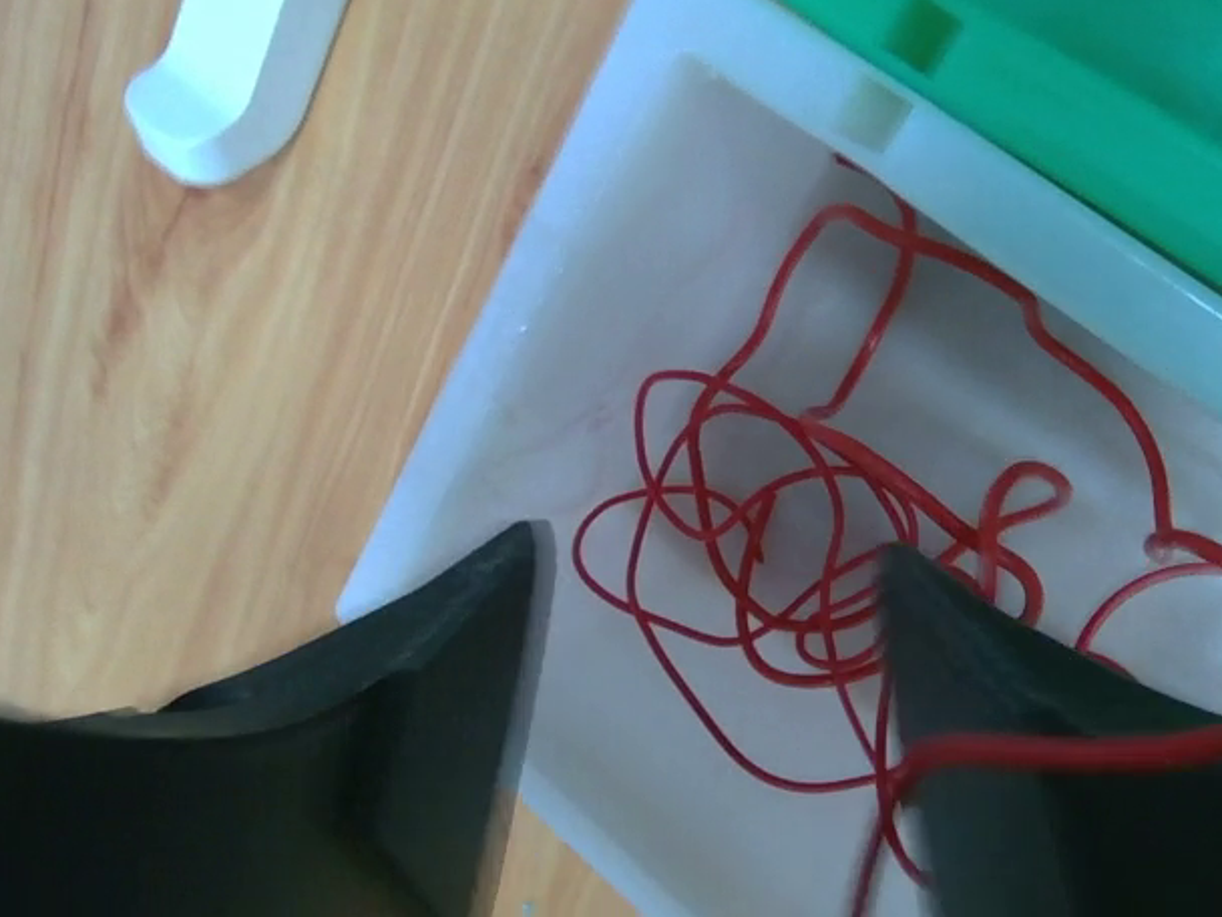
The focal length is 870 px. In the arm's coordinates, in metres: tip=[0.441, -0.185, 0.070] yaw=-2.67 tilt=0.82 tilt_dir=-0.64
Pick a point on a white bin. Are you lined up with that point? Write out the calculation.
White bin: at (732, 101)
Where the gripper would land if it went straight down: (799, 502)
Error right in the picture ≈ 0.013 m, ignoring height (the point only appears left of the landing spot because of the viewpoint)
Error up in the picture ≈ 0.067 m
Picture right, in the arm's axes = (cos(yaw), sin(yaw)) = (cos(-2.67), sin(-2.67)) = (-0.891, -0.454)
Picture up, in the arm's axes = (-sin(yaw), cos(yaw)) = (0.454, -0.891)
Move = error right * picture right + error up * picture up = 0.013 * (-0.891, -0.454) + 0.067 * (0.454, -0.891) = (0.019, -0.066) m
Goal = tip + move = (0.441, -0.185) + (0.019, -0.066) = (0.460, -0.251) m
Distance to move = sqrt(0.019^2 + (-0.066)^2) = 0.069 m
Lined up (within 0.02 m)? 0.069 >= 0.02, so no
